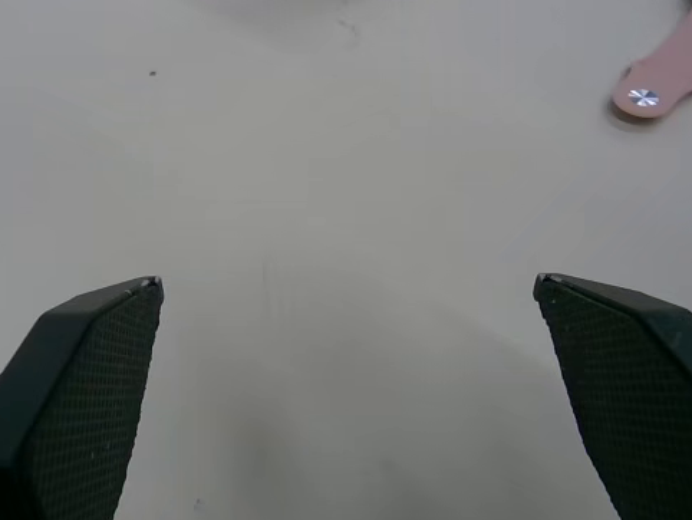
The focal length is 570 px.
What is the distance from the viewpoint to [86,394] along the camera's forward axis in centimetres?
6.8

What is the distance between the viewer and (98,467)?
0.072 m

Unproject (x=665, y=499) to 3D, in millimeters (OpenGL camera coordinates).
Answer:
(39, -29, -72)

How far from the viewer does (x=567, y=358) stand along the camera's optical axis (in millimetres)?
96

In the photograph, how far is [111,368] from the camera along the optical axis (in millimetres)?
77

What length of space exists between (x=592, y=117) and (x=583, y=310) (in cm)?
15.2

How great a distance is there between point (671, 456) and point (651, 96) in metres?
0.189

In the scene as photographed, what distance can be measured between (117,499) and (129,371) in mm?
18

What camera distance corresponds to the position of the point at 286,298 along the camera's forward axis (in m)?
0.170

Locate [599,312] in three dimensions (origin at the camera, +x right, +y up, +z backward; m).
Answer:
(0.037, -0.008, -0.086)

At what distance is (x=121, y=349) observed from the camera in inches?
3.20

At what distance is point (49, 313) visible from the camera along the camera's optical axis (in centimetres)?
7.3

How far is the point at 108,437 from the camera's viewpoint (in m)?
0.075

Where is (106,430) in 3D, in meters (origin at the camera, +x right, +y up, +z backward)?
(-0.032, -0.023, -0.075)

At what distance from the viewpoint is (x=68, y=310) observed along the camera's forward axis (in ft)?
0.244
